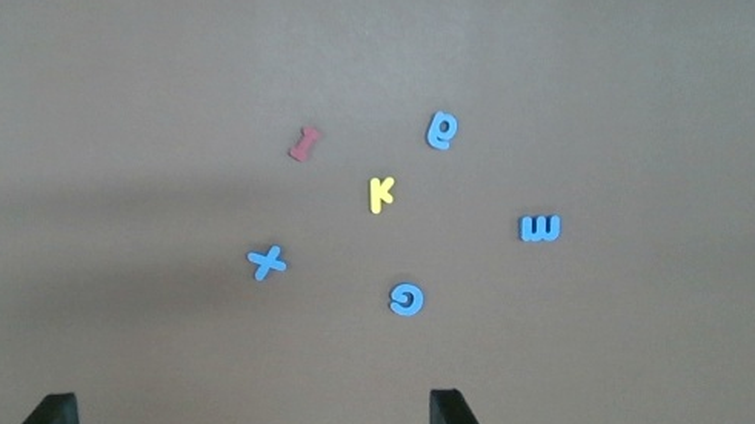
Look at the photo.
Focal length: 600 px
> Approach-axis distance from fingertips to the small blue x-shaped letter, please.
about 40.1 centimetres
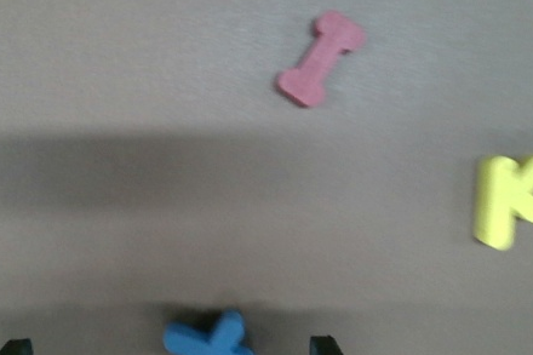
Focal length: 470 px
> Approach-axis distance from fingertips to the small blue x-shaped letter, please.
about 1.4 centimetres
